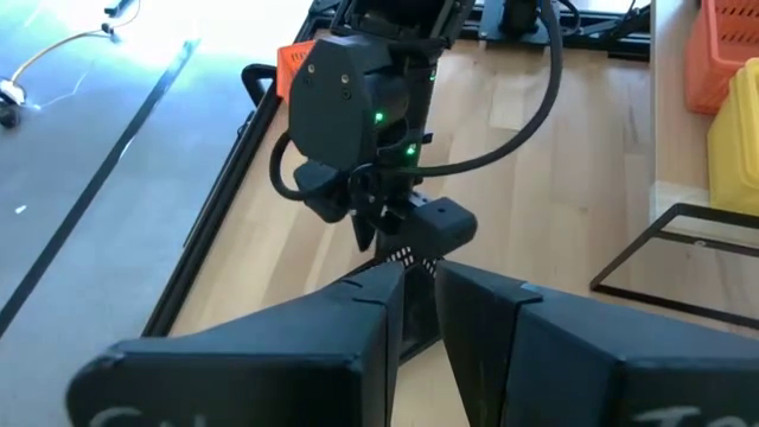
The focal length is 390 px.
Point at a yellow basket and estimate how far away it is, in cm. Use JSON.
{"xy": [733, 132], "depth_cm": 31.0}
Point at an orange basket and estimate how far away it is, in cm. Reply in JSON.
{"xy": [709, 43], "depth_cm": 33.8}
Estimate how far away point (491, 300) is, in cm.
7.2
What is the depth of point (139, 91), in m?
1.929
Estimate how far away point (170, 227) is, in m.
1.518
